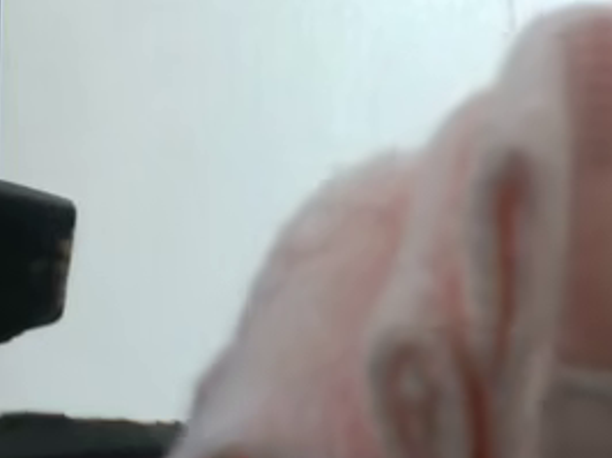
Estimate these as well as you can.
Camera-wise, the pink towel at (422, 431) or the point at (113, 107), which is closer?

The pink towel at (422, 431), by the look of it.

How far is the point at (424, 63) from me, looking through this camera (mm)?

The camera is 226 millimeters from the point at (424, 63).

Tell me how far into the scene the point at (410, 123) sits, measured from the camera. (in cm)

I'd say 22.9 centimeters.

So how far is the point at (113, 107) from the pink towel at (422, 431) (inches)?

roughly 10.0 inches

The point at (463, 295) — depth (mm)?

Estimated at 100 millimeters.

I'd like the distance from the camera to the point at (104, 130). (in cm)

The depth is 35.2 centimeters.

